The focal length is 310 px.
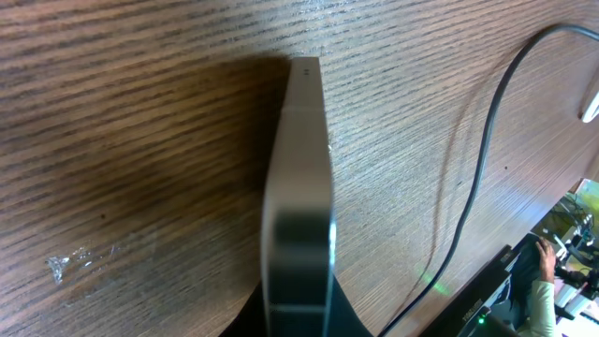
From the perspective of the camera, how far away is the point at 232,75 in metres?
0.079

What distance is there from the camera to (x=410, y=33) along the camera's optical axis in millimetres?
114

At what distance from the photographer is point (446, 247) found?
276 millimetres

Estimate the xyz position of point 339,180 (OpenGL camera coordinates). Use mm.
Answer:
(16, -5, -128)

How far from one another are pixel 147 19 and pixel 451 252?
0.299 m

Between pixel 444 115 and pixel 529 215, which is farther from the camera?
pixel 529 215

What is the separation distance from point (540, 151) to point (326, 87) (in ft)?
1.108

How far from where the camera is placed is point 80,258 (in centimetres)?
7.7

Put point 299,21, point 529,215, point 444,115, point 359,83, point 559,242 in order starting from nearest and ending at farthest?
point 299,21
point 359,83
point 444,115
point 529,215
point 559,242

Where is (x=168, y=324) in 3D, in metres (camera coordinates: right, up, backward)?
(-0.047, -0.055, -0.106)

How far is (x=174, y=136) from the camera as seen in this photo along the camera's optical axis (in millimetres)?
77

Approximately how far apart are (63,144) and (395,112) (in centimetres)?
11.5

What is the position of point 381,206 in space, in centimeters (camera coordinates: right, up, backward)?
(4.3, -2.0, -16.2)

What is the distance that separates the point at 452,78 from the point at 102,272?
0.530 feet

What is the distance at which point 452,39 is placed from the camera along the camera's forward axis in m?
0.133

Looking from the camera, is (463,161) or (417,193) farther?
(463,161)

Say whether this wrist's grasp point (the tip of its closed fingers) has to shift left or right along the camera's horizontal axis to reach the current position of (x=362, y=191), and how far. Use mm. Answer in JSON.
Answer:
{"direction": "right", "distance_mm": 31}

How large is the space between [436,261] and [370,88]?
8.71 inches

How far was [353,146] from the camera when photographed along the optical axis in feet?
0.405

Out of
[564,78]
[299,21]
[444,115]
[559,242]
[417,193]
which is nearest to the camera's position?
[299,21]

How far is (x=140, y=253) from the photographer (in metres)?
0.087

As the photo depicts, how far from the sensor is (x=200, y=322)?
0.383 ft

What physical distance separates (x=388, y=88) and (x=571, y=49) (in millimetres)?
217

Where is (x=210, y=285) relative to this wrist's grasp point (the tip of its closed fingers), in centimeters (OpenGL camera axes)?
(-3.2, -0.8, -1.5)

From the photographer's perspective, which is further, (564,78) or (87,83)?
(564,78)

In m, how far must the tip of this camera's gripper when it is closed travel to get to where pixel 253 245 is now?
0.026

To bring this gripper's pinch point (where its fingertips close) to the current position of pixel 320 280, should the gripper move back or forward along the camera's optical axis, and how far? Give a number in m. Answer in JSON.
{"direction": "back", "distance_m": 0.041}
